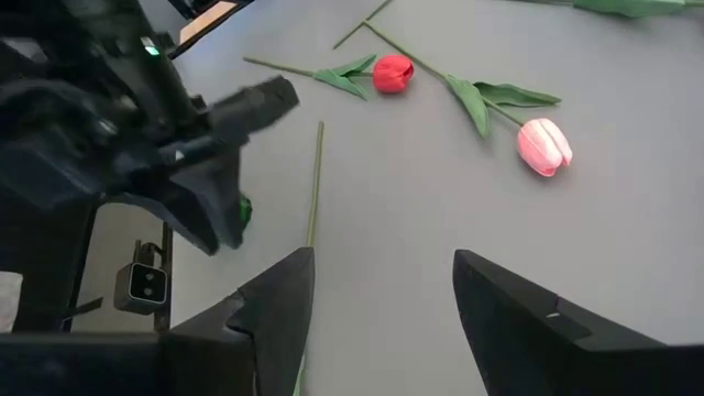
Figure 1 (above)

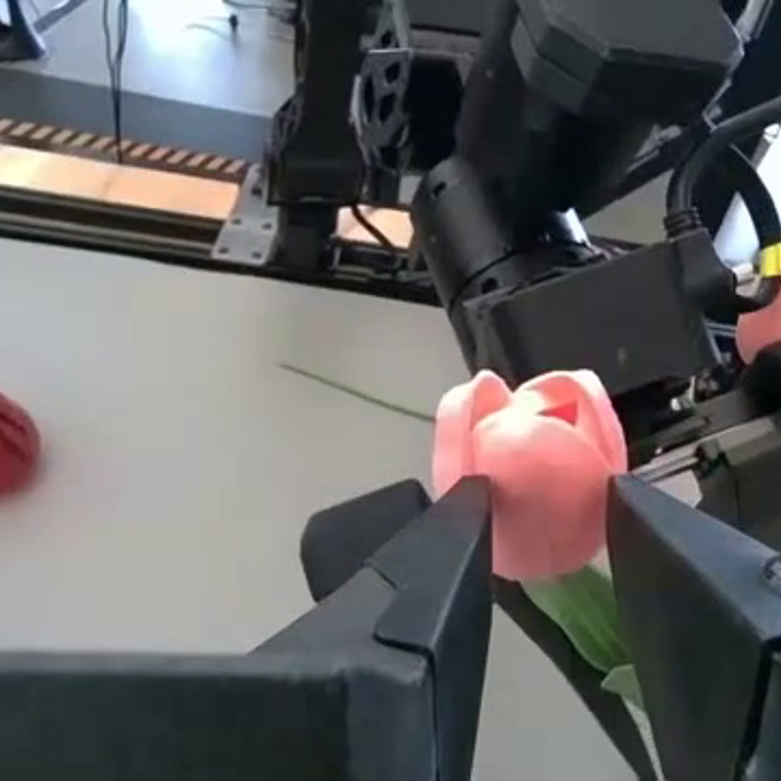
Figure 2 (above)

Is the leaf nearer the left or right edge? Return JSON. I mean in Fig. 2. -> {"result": "right"}
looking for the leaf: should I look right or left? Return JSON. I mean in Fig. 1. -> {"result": "right"}
